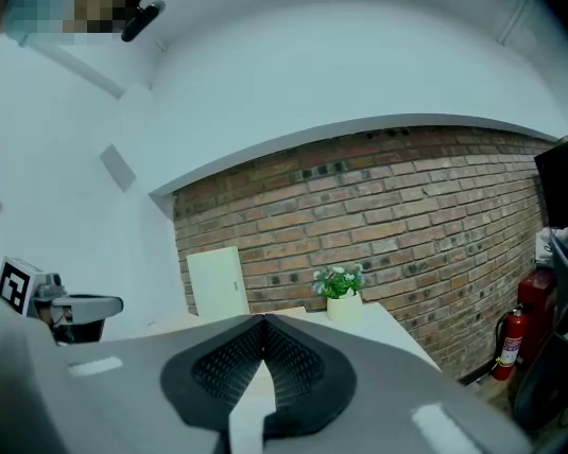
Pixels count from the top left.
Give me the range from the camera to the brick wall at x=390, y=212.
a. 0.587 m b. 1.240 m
a
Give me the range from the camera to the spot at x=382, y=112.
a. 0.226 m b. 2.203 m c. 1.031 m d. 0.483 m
d
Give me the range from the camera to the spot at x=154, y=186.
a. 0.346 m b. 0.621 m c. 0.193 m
b
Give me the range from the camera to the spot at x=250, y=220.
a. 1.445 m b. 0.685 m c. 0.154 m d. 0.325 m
b
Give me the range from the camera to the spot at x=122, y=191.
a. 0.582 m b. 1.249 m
a
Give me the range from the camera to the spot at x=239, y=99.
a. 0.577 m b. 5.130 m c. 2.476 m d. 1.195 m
a
